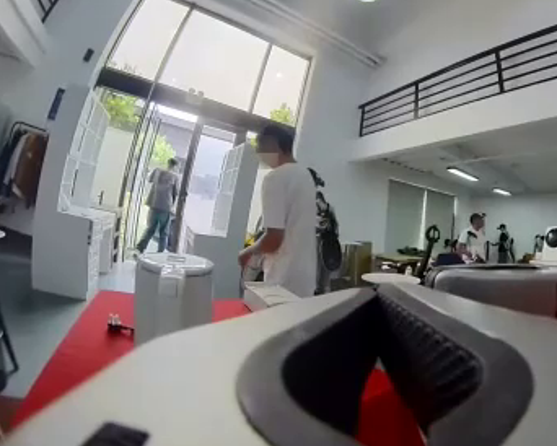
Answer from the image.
1. Of point (x=502, y=197) and point (x=478, y=127), which one is farther from the camera?
[A] point (x=502, y=197) [B] point (x=478, y=127)
A
2. Work out how far point (x=473, y=4) is from the camera's viewpoint.
[A] 178 cm [B] 359 cm [C] 723 cm [D] 88 cm
A
3. Say how much deeper point (x=308, y=108) sits than point (x=424, y=145).
[A] 158 cm [B] 112 cm
B
